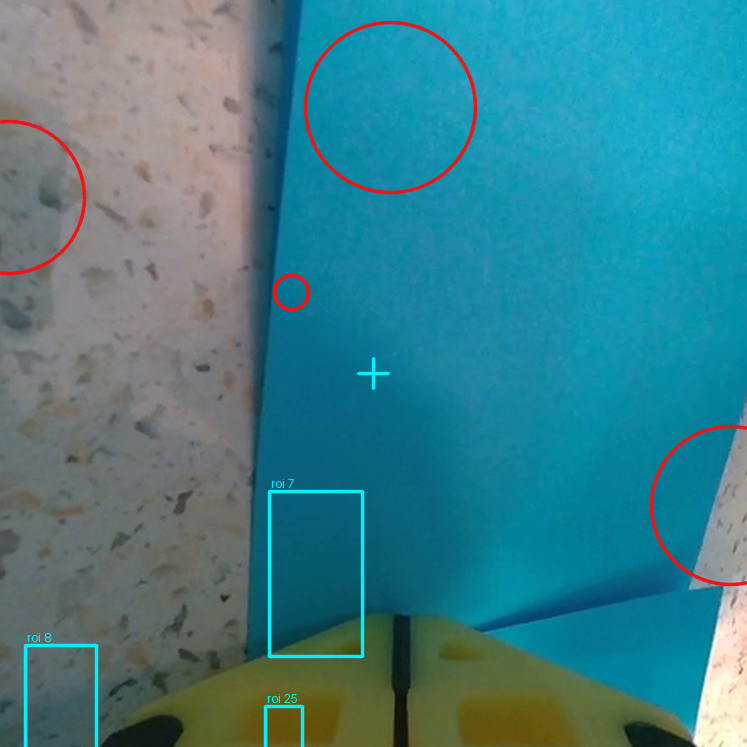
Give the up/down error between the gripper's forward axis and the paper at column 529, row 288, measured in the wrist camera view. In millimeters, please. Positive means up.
45
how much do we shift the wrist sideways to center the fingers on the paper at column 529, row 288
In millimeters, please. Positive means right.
17
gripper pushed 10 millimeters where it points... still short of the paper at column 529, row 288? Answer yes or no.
yes
